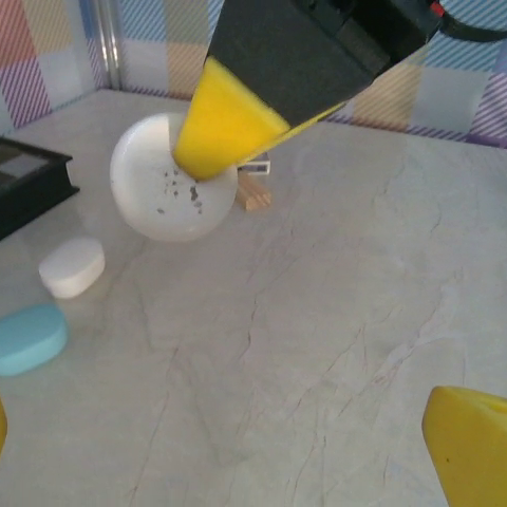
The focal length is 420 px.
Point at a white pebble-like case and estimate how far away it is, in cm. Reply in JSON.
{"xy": [72, 268], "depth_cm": 33.1}
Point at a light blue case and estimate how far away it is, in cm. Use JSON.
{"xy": [22, 340], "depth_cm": 27.6}
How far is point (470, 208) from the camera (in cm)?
43.8
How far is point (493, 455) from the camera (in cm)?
7.2
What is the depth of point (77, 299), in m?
0.341
